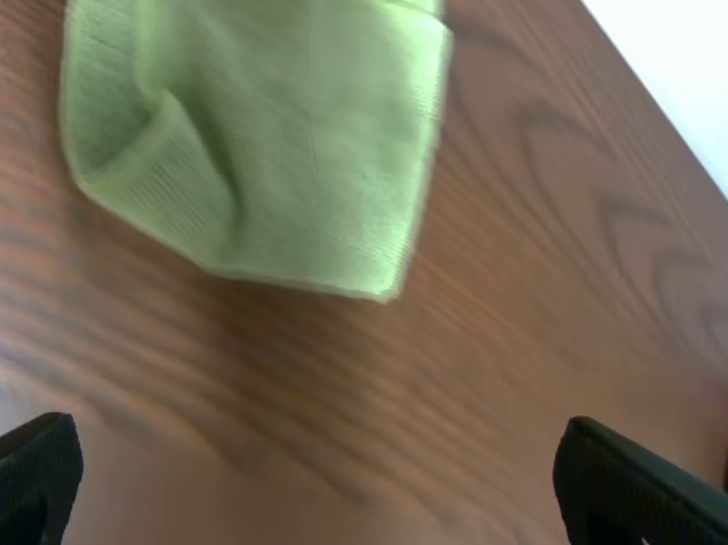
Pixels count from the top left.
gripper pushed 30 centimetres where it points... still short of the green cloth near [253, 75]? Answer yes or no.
No.

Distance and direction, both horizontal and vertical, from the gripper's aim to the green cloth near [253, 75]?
Shift 2.4 centimetres left and 4.5 centimetres up.

